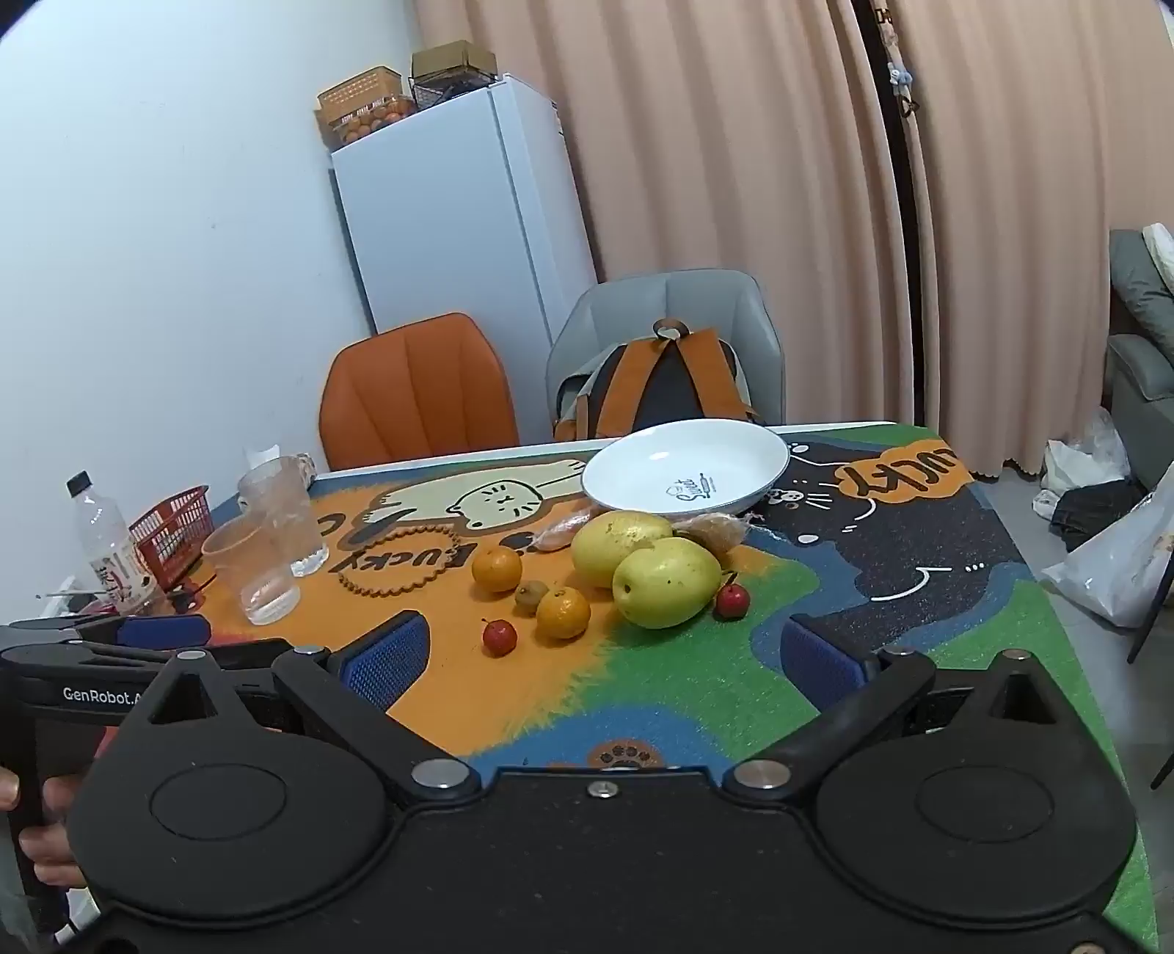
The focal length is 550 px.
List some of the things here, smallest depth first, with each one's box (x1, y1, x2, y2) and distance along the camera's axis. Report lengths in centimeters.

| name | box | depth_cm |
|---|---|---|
| green pear | [613, 537, 723, 629] | 35.6 |
| red cherry | [714, 582, 751, 620] | 37.5 |
| orange tangerine | [536, 587, 591, 640] | 38.7 |
| red cherry | [482, 619, 517, 657] | 39.3 |
| green pear | [571, 511, 673, 589] | 41.4 |
| clear plastic cup | [202, 512, 300, 626] | 45.0 |
| orange tangerine | [471, 545, 522, 593] | 45.1 |
| clear plastic cup | [238, 456, 329, 578] | 51.5 |
| white plate | [582, 419, 790, 518] | 58.7 |
| red plastic basket | [129, 485, 213, 591] | 62.4 |
| orange and black backpack | [555, 318, 757, 440] | 93.8 |
| gray chair | [546, 269, 785, 425] | 107.6 |
| white refrigerator | [332, 75, 597, 444] | 116.9 |
| orange chair | [319, 313, 519, 470] | 127.6 |

